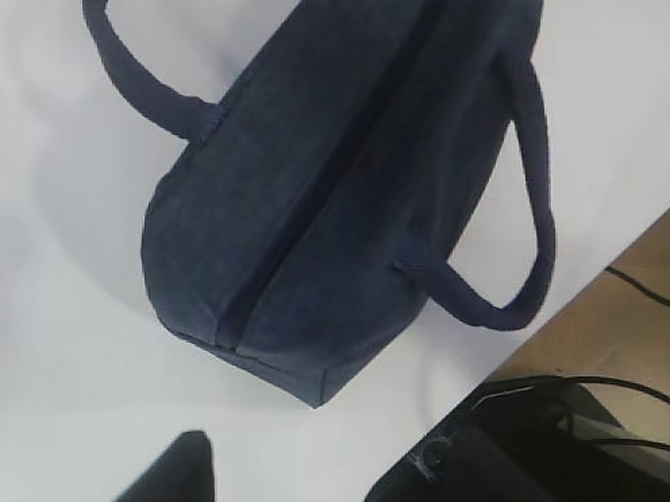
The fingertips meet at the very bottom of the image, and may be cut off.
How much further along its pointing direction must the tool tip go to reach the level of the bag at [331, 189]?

Approx. 18.5cm.

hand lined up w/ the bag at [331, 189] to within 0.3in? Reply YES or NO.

NO.

